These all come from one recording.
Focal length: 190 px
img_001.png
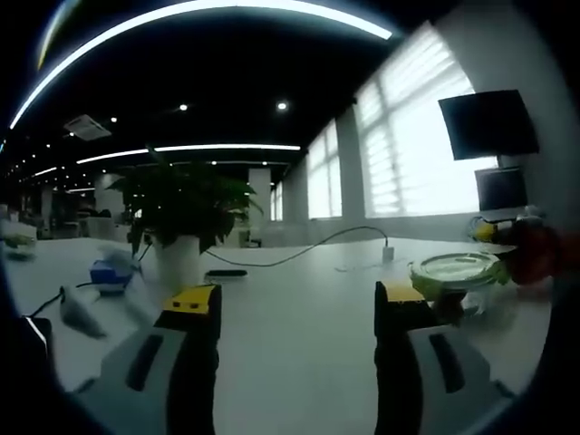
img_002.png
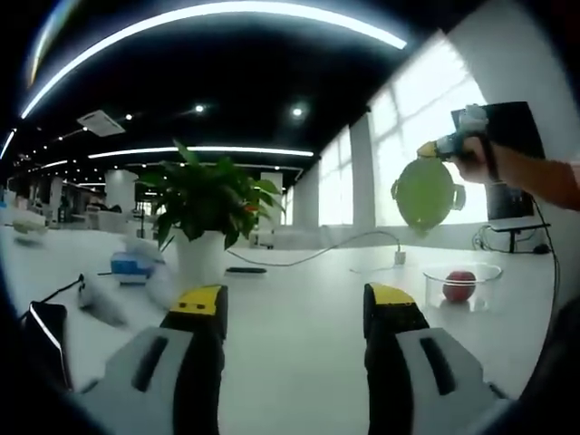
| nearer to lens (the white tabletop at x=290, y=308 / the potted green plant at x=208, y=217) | The white tabletop |
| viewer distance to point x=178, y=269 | 0.40 meters |
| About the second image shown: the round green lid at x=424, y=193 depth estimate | 0.34 meters |
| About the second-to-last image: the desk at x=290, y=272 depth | 0.55 meters |
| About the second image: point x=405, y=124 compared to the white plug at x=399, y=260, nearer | The white plug at x=399, y=260 |
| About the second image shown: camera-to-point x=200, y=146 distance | 3.98 meters |
